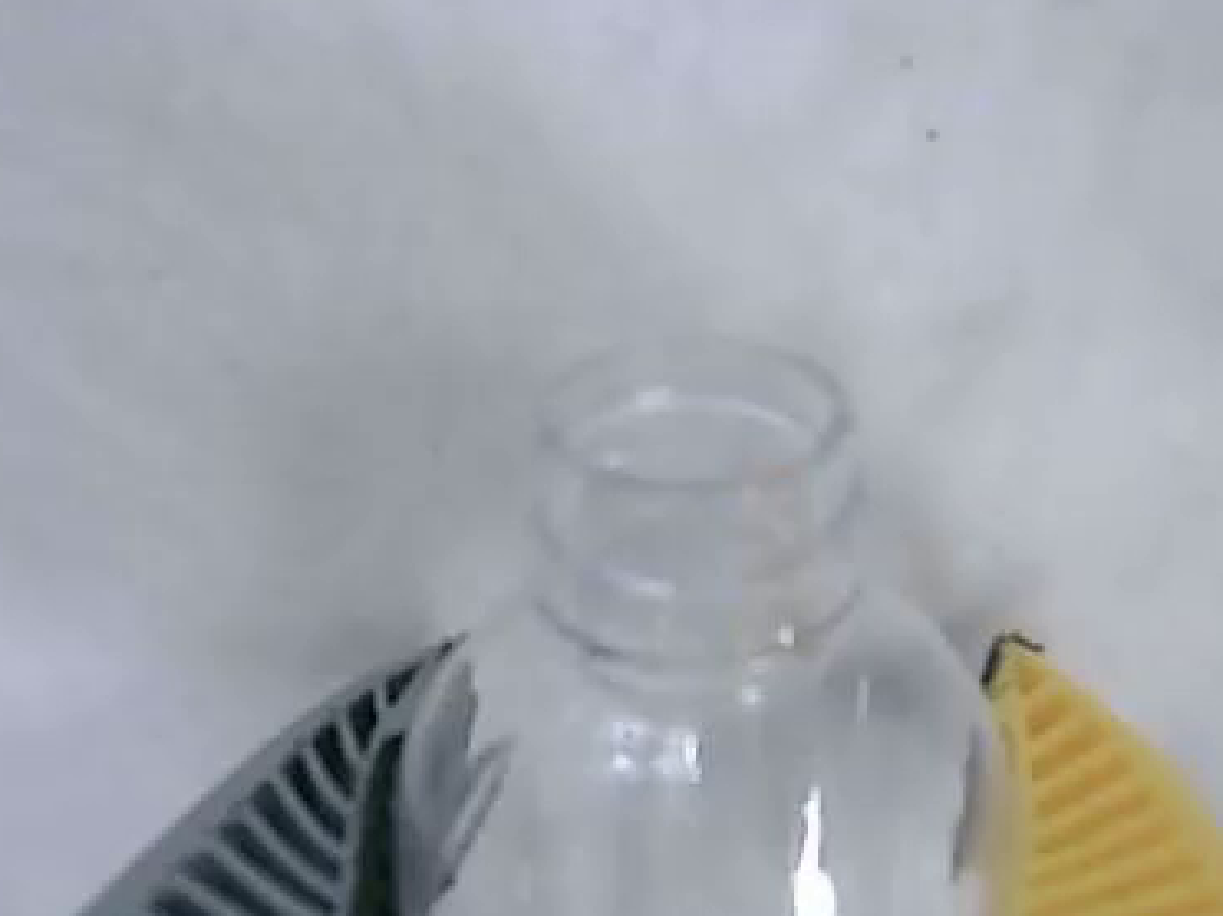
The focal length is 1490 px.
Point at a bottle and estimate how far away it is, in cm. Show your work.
Pixel: (697, 779)
Opposite edges: (400, 794), (990, 794)
Size in the image = 990 − 400 = 590 px
True size ≈ 4.3 cm
Distance = focal length × true size / size in the image = 1490 × 4.3 / 590 = 10.9 cm
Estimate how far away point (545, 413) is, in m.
0.12
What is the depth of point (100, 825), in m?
0.14
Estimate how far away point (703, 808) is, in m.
0.10
